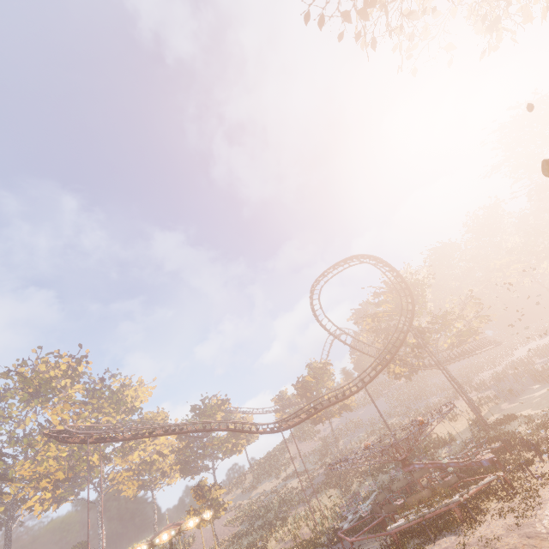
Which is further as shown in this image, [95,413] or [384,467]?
[95,413]

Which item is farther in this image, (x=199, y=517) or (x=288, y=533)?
(x=288, y=533)

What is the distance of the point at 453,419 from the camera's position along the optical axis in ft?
117

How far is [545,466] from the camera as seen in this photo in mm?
13594

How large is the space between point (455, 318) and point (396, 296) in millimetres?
7910

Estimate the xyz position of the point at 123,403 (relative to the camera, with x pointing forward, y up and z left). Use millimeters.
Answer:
(54688, -25720, 29993)

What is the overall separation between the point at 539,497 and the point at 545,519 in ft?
5.82

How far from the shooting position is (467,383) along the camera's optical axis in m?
49.0

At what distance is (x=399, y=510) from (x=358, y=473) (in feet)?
75.3

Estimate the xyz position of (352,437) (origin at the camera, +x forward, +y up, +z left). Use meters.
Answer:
(53.72, -31.81, -15.36)

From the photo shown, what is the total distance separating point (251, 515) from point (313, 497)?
11.3 m

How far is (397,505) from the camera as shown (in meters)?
15.6

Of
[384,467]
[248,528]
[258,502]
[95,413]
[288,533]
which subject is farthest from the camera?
[95,413]

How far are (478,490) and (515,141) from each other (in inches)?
2728

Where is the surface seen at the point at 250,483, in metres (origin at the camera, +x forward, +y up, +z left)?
(55.69, -42.37, 4.79)

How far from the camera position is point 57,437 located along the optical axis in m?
33.2

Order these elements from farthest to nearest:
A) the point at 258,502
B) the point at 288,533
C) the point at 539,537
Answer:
1. the point at 258,502
2. the point at 288,533
3. the point at 539,537

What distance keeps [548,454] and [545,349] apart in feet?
130

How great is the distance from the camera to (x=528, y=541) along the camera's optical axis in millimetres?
8945

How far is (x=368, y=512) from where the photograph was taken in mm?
15086

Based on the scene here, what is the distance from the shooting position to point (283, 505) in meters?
38.2

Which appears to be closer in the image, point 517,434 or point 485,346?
point 517,434

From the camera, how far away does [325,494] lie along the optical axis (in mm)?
34812
